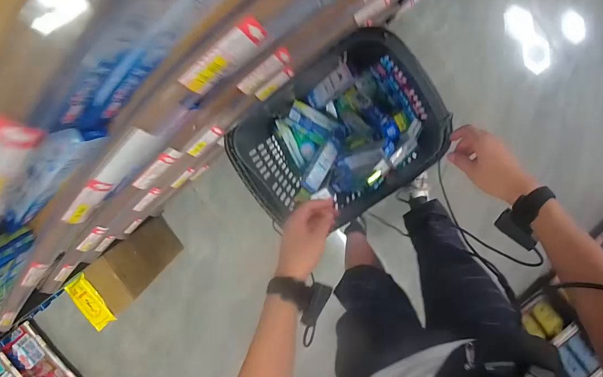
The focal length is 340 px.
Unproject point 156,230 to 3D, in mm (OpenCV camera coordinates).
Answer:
(-558, 167, 1234)

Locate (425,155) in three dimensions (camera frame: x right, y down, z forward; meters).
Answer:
(0.329, -0.085, 0.869)

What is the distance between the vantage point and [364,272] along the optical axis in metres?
0.911

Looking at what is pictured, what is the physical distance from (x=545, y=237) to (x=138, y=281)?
3.860 feet

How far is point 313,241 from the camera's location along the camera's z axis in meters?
0.495

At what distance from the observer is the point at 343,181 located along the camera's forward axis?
3.328 ft

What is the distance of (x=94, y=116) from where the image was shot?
0.275 meters

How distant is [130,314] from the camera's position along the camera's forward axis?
1.619 metres

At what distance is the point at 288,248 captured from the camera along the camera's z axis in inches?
19.69

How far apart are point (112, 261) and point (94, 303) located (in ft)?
0.771

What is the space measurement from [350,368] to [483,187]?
388 millimetres

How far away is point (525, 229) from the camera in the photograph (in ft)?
1.308

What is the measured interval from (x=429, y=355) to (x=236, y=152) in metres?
0.626

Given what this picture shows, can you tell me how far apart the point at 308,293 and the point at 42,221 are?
39.2 cm

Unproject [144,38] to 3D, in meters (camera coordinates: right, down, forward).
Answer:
(-0.129, -0.120, 0.238)

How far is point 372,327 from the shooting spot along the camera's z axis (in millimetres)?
605

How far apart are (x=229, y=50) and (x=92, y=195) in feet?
0.802

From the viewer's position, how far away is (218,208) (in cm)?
139.6
